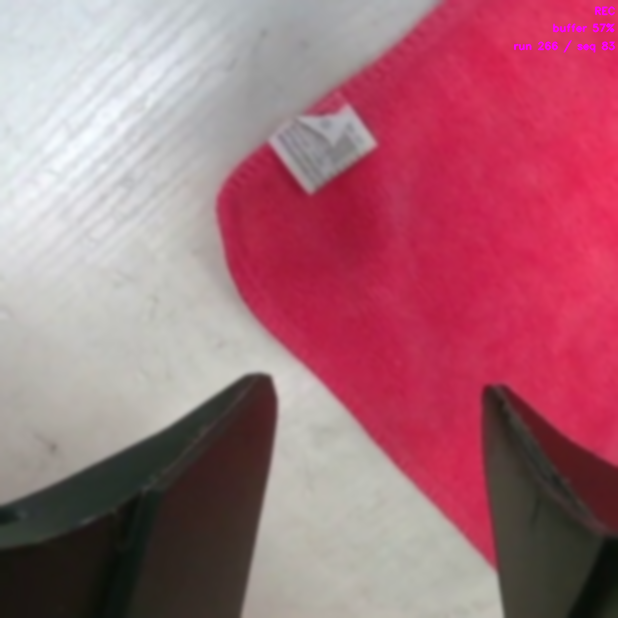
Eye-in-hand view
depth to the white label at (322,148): 0.196 m.
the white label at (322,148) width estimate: 0.025 m.
